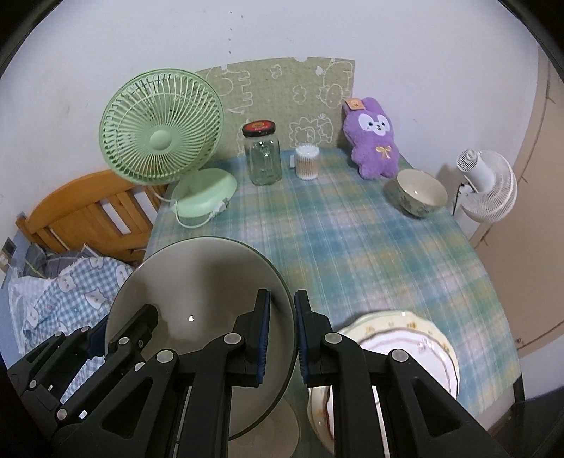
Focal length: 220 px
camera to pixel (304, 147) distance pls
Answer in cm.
46.7 cm
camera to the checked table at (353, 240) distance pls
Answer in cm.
38.4 cm
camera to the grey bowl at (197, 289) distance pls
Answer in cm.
15.3 cm
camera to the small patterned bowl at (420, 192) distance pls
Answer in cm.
40.8 cm
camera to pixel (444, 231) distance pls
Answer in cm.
37.7 cm
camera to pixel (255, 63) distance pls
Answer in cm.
37.5 cm
